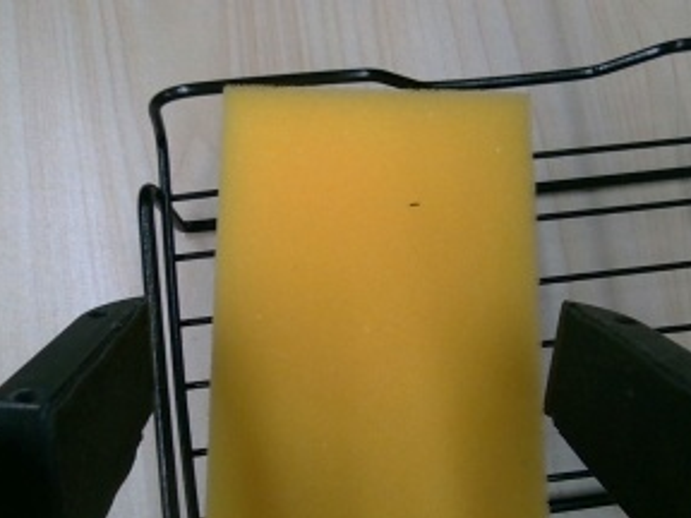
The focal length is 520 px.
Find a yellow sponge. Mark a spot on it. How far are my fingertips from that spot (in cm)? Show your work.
Where the fingertips would meet: at (339, 327), depth ≈ 11.2 cm
Yellow sponge: at (375, 334), depth ≈ 11.2 cm
Ahead = object depth − fingertip depth = 11.2 − 11.2 = 0.0 cm
Right of the fingertips ≈ 0.8 cm
Down from the fingertips ≈ 0.1 cm
Straight-line distance = √(ahead² + right² + down²) = √(0.0² + 0.8² + 0.1²) = 0.8 cm
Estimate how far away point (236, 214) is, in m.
0.117
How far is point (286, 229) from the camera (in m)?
0.115
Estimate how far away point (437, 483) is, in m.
0.107
